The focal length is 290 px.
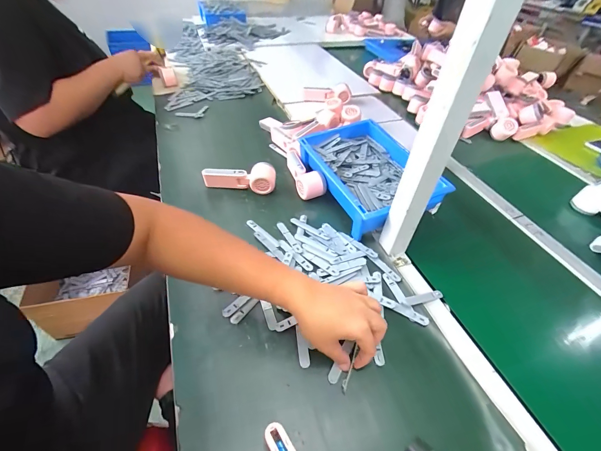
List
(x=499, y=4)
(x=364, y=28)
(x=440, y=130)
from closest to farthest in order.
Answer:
1. (x=499, y=4)
2. (x=440, y=130)
3. (x=364, y=28)

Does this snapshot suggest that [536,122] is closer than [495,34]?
No

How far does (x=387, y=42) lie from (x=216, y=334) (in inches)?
68.29

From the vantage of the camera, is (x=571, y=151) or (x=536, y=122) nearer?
(x=536, y=122)

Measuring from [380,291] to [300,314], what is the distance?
200mm

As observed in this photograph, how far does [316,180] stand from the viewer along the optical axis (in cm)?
66.9

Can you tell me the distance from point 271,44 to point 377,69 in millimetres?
618

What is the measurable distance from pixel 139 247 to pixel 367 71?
1.203 m

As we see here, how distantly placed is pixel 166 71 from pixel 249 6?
79.9cm

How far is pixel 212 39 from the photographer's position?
1.442m

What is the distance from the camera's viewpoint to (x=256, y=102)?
1102 millimetres

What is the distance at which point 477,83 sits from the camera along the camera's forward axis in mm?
354

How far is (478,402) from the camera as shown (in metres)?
0.404

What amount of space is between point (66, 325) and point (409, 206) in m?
1.158

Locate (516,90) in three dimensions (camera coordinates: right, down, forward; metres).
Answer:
(0.741, -0.464, 1.004)

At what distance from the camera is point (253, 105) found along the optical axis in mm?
1090

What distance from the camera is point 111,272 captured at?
125.3cm

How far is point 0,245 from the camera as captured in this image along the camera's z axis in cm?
23.3

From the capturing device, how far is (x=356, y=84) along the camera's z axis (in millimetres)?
1312

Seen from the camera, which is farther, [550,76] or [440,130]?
[550,76]

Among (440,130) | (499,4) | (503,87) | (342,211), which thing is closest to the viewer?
(499,4)

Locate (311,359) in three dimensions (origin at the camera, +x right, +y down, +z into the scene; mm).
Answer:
(17, 198, 430)

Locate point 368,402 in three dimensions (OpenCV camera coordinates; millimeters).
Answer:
(97, 254, 417)
